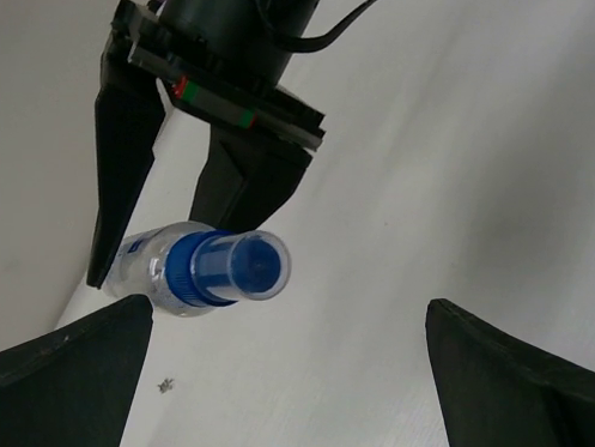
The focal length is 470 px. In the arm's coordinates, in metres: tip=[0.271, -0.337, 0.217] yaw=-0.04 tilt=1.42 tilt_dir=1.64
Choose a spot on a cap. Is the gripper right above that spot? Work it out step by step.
Cap: at (218, 267)
Spot straight below the gripper: (285, 306)
Error right in the picture ≈ 0.003 m
Error up in the picture ≈ -0.001 m
Picture right, in the arm's axes = (cos(yaw), sin(yaw)) = (cos(-0.04), sin(-0.04)) = (0.999, -0.040)
Picture up, in the arm's axes = (-sin(yaw), cos(yaw)) = (0.040, 0.999)
Move = error right × picture right + error up × picture up = 0.003 × (0.999, -0.040) + (-0.001) × (0.040, 0.999) = (0.003, -0.001) m
Goal = tip + move = (0.271, -0.337) + (0.003, -0.001) = (0.274, -0.338) m
Length of the move = √(0.003² + (-0.001)²) = 0.003 m
Lined up (within 0.02 m)? 0.003 < 0.02, so yes
